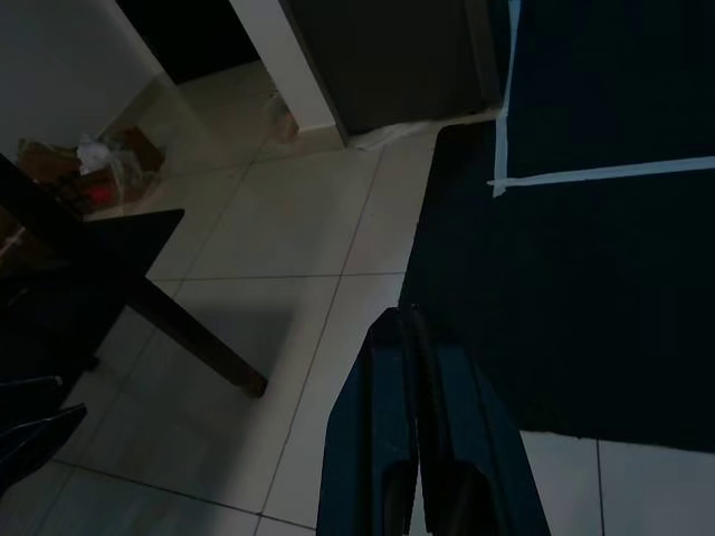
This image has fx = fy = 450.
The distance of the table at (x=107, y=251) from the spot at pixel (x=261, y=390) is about 46.9 centimetres.
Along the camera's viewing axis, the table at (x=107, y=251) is 72.1 centimetres out.
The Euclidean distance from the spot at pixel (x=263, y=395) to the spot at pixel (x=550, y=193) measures 82.3 centimetres.
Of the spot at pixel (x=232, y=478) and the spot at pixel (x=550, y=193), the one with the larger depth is the spot at pixel (x=550, y=193).
